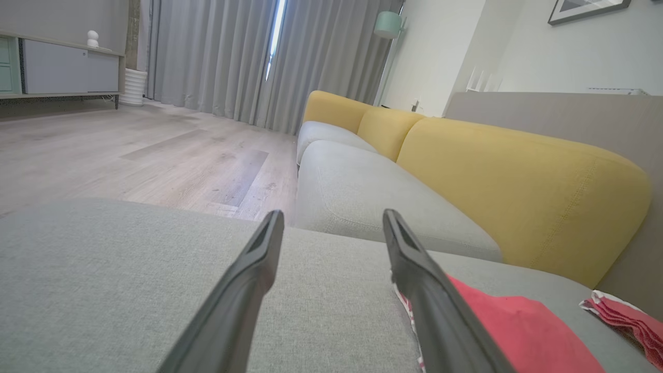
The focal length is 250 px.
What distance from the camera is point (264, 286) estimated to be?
0.265ft

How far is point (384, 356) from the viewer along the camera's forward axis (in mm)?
223

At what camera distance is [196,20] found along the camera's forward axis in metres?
2.991

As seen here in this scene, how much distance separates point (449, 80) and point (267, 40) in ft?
7.975

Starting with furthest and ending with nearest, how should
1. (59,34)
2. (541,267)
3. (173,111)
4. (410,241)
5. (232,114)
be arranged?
(232,114), (173,111), (59,34), (541,267), (410,241)

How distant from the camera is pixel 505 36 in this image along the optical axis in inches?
65.37

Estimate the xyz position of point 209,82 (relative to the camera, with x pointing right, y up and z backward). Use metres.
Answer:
(-1.590, 1.500, -3.264)

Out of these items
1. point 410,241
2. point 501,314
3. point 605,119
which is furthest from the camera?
point 605,119

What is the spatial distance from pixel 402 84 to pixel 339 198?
244.9cm

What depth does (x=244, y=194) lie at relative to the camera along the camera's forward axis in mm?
1362

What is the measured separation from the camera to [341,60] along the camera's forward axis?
131.50 inches

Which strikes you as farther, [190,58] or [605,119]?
[190,58]

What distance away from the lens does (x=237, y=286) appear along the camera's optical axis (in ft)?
0.228

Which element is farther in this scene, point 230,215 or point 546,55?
point 546,55

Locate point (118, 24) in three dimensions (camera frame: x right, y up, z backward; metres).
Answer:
(-2.096, 1.711, -2.374)

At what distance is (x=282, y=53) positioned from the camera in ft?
10.605

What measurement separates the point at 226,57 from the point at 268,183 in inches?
98.04

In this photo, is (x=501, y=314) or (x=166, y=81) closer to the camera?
(x=501, y=314)

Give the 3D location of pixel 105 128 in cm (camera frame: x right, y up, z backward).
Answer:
(-159.5, 49.0, -173.1)

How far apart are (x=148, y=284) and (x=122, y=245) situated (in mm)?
80

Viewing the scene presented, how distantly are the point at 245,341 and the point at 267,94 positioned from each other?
371.6cm

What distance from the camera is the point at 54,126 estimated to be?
1495 mm

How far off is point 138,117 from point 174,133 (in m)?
0.478
